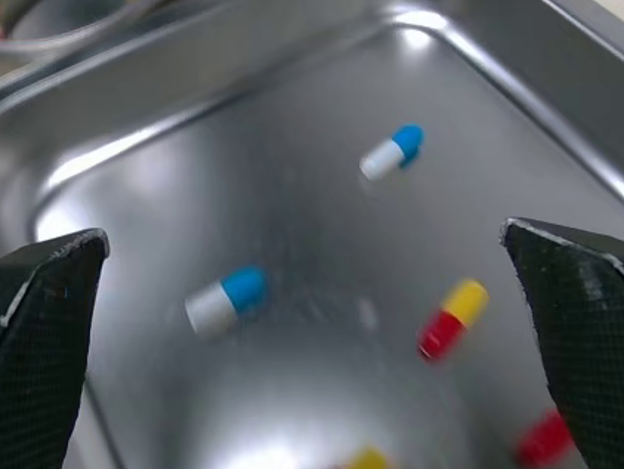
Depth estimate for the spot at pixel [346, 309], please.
0.157 m.

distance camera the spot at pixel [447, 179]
0.178 m.

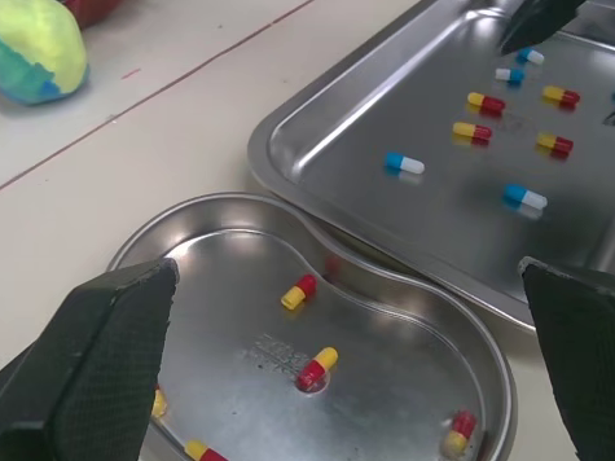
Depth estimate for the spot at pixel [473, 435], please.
0.189 m.

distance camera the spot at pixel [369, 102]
0.338 m.

